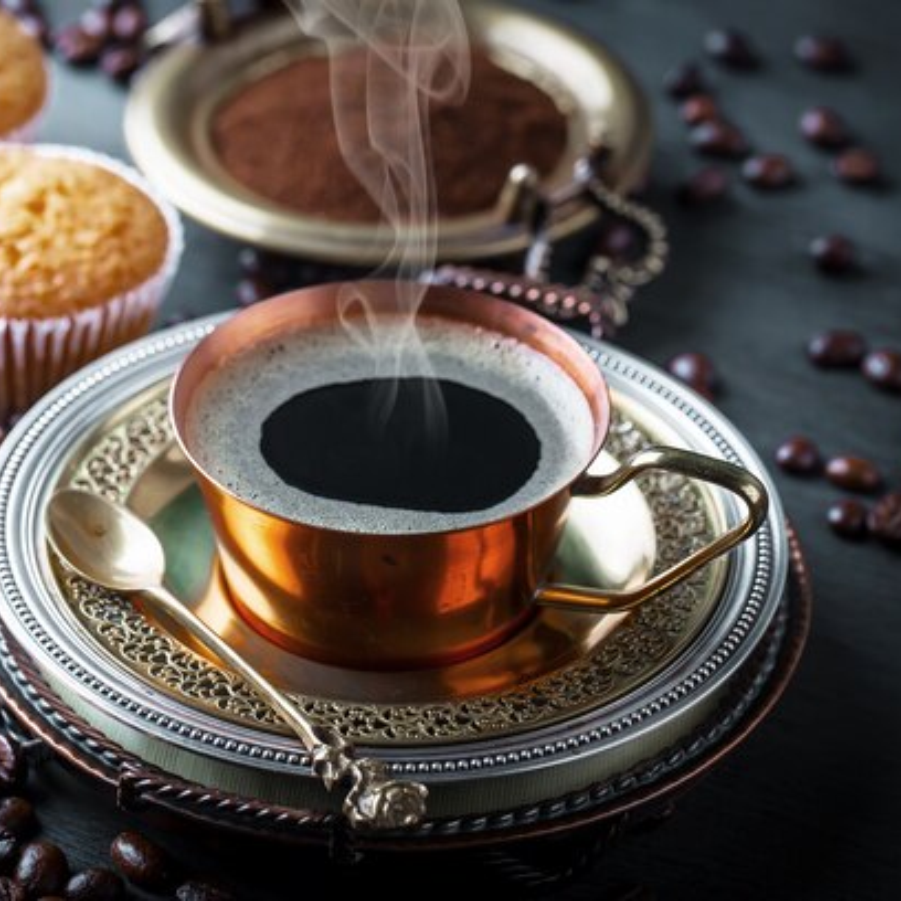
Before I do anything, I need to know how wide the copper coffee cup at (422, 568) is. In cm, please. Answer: 6.7 centimeters
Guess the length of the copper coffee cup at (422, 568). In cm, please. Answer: 9.8 centimeters
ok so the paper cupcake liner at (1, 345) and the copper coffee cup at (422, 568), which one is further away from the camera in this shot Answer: The paper cupcake liner
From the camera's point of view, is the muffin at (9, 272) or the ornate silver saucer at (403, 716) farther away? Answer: The muffin
